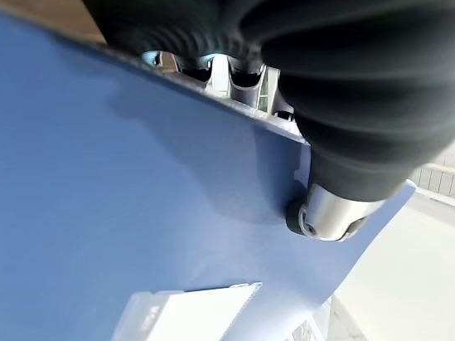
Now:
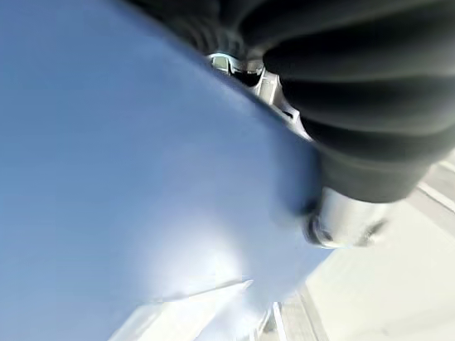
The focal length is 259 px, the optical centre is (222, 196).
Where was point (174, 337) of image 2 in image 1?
out of view
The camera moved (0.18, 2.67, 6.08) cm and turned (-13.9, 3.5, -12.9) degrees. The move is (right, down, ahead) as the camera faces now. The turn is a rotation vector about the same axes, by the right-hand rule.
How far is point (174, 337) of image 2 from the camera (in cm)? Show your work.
In image 1: out of view, so can't triangulate
Estimated depth ~ 14.0 cm
